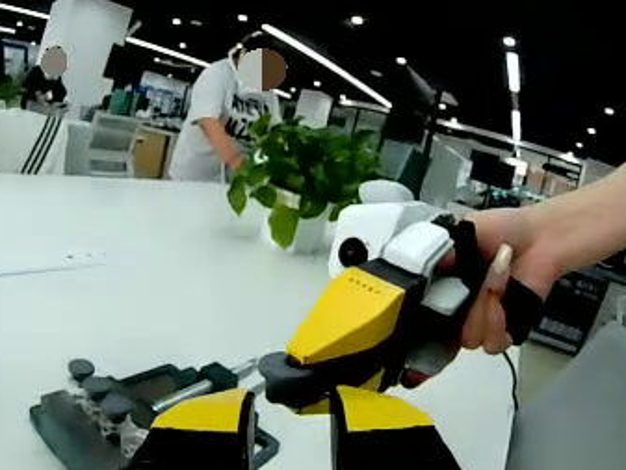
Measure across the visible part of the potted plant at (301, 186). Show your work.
Actual size ~ 24.7 cm
Endpoints: (292, 245), (312, 126)
Size in the image = sqrt((312 - 292)**2 + (245 - 126)**2) = 121 px
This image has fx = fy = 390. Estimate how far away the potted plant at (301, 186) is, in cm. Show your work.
Depth = focal length * actual size / size in the image = 390 * 24.7 / 121 = 79.6 cm
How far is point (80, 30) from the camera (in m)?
3.914
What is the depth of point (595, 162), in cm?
465.0
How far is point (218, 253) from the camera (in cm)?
73.1
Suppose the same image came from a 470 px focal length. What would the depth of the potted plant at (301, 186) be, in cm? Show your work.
Depth = focal length * actual size / size in the image = 470 * 24.7 / 121 = 95.9 cm
